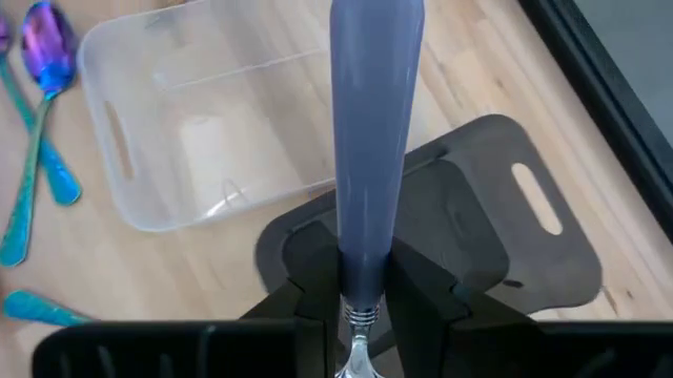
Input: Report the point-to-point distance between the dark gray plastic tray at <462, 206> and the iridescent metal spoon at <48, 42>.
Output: 35.7 cm.
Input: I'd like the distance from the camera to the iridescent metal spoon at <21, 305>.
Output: 25.2 cm.
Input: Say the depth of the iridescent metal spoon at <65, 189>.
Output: 26.8 cm.
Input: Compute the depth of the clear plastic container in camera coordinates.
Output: 29.1 cm.
